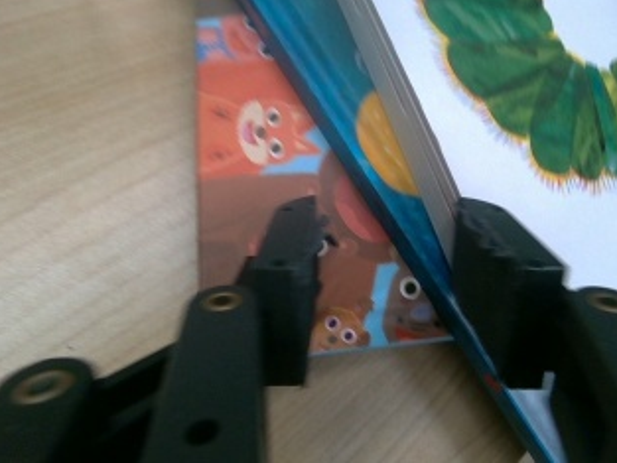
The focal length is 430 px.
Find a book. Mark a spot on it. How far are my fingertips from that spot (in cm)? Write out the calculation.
Where the fingertips would meet: pixel (383, 251), depth ≈ 11.2 cm
Book: pixel (267, 162), depth ≈ 11.7 cm
Forward = object depth - fingertip depth = 11.7 - 11.2 = 0.5 cm
Right of the fingertips ≈ -3.2 cm
Down from the fingertips ≈ -2.4 cm
Distance = sqrt(forward^2 + right^2 + down^2) = sqrt(0.5^2 + (-3.2)^2 + (-2.4)^2) = 4.0 cm
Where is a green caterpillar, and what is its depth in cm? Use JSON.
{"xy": [610, 123], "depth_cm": 11.3}
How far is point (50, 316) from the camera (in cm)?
11.1
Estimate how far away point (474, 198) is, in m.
0.093
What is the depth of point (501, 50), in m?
0.107
